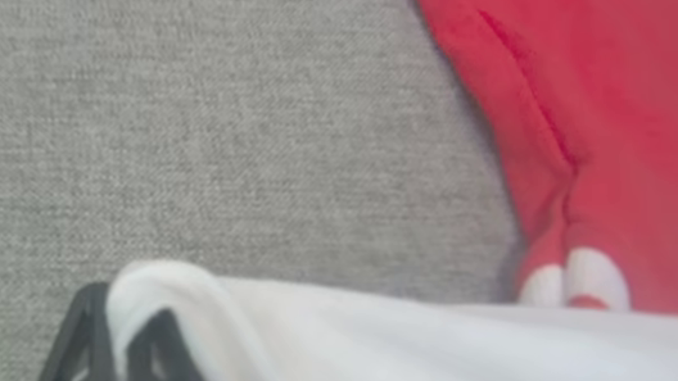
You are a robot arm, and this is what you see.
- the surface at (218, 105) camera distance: 12.8cm
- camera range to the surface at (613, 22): 18.2cm
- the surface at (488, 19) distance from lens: 16.5cm
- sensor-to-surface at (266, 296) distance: 10.0cm
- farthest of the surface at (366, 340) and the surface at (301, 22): the surface at (301, 22)
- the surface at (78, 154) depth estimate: 11.1cm
